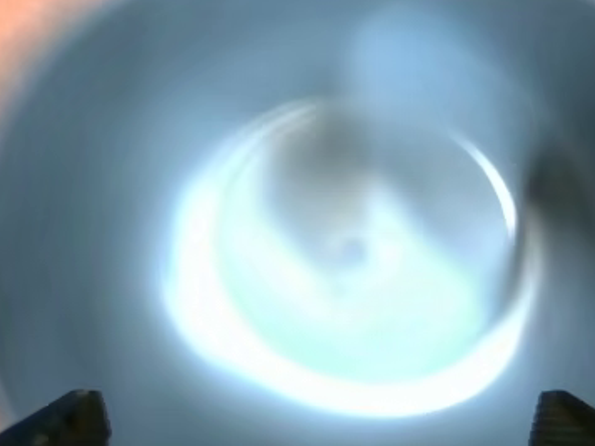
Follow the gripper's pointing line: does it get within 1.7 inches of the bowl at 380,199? Yes
